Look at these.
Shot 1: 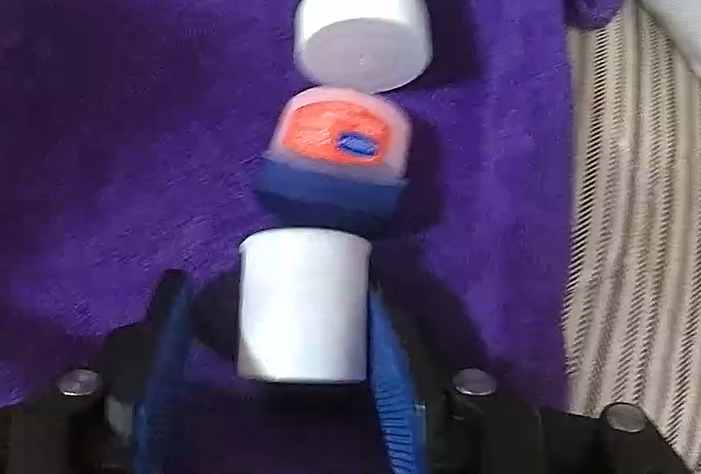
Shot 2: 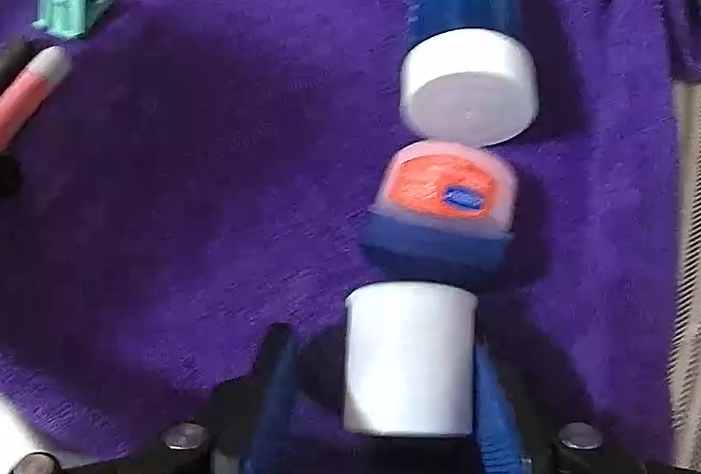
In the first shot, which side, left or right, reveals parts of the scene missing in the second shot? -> right
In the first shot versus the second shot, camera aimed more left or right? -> right
